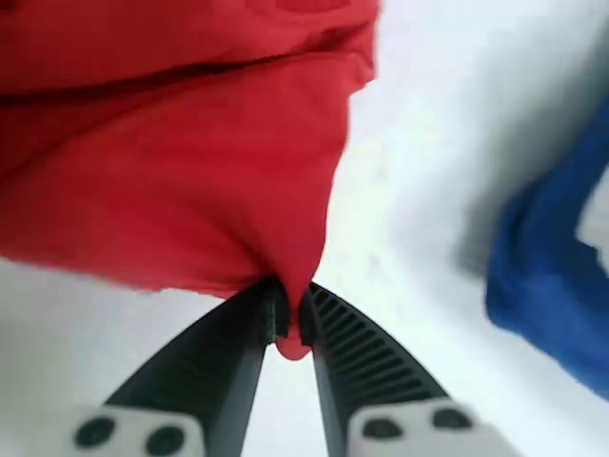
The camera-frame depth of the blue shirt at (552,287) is 5.6 inches.
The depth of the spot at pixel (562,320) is 5.7 inches.
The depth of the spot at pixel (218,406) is 3.2 inches.
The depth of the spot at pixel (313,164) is 5.9 inches.
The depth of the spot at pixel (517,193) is 6.3 inches.
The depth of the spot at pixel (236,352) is 3.9 inches.
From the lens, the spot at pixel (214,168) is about 5.8 inches away.
